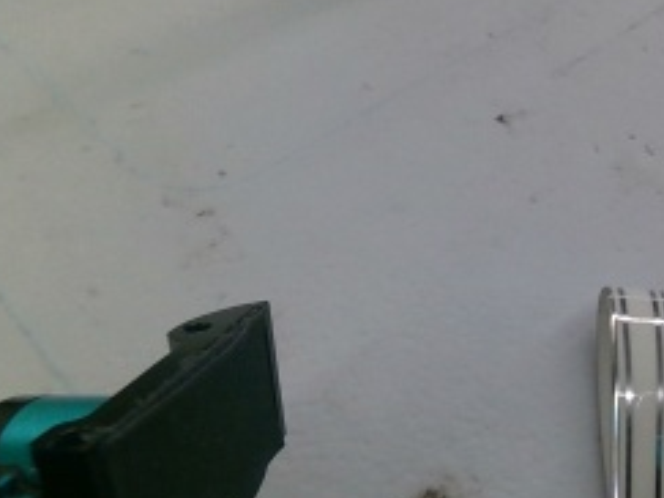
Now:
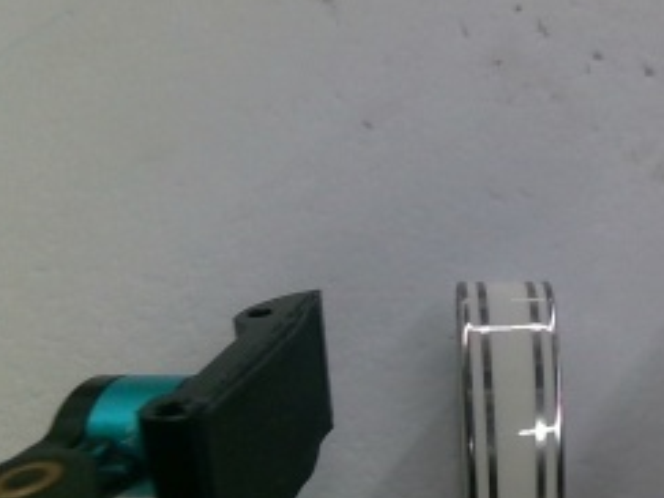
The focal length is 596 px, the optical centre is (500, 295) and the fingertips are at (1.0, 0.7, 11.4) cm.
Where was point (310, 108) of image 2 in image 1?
[495, 187]
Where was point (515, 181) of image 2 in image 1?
[632, 242]
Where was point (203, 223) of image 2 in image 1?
[427, 250]
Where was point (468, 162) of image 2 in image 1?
[600, 228]
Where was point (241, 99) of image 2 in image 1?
[452, 179]
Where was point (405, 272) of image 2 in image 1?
[559, 293]
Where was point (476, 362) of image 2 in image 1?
[620, 341]
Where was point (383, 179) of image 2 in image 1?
[543, 233]
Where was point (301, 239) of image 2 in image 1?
[489, 266]
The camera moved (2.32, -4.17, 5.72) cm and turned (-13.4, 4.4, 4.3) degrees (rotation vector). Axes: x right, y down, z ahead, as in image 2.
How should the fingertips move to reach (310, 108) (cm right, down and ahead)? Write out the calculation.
Match in image 1: (495, 187)
Lens distortion: small
Without the rotation = (495, 187) rotated by (13.4, -4.4, -4.3) degrees = (433, 36)
Disparity in x = 433 − 310 = 123 px
Pixels from centre = 433 − 500 = -67 px
Depth = (focal length × move right − pixels from centre × move ahead) ÷ disparity = (596 × 2.32 − (-67) × 5.72) ÷ 123 = (1382.72 − (-383.24)) ÷ 123 = 1765.96 ÷ 123 = 14.4 cm
Right of the camera = (x − centre x) × depth ÷ focal length = (310 − 500) × 14.4 ÷ 596 = -4.6 cm
Down from the camera = (y − centre y) × depth ÷ focal length = (108 − 295) × 14.4 ÷ 596 = -4.5 cm
Offset = (right, down, depth) − fingertips = (-4.6, -4.5, 14.4) − (1.0, 0.7, 11.4) = (-5.6, -5.2, 3.0) cm
Would the fingertips close on that exact spot? no
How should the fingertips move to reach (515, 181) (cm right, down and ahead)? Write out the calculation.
Match in image 1: (632, 242)
Lens distortion: small
Without the rotation = (632, 242) rotated by (13.4, -4.4, -4.3) degrees = (580, 89)
Disparity in y = 89 − 181 = -92 px
Pixels from centre = 89 − 295 = -206 px
Depth = (focal length × move down − pixels from centre × move ahead) ÷ disparity = (596 × (-4.17) − (-206) × 5.72) ÷ (-92) = (-2485.32 − (-1178.32)) ÷ (-92) = -1307 ÷ (-92) = 14.2 cm
Right of the camera = (x − centre x) × depth ÷ focal length = (515 − 500) × 14.2 ÷ 596 = 0.4 cm
Down from the camera = (y − centre y) × depth ÷ focal length = (181 − 295) × 14.2 ÷ 596 = -2.7 cm
Offset = (right, down, depth) − fingertips = (0.4, -2.7, 14.2) − (1.0, 0.7, 11.4) = (-0.6, -3.4, 2.8) cm
Would the fingertips close on that exact spot? no
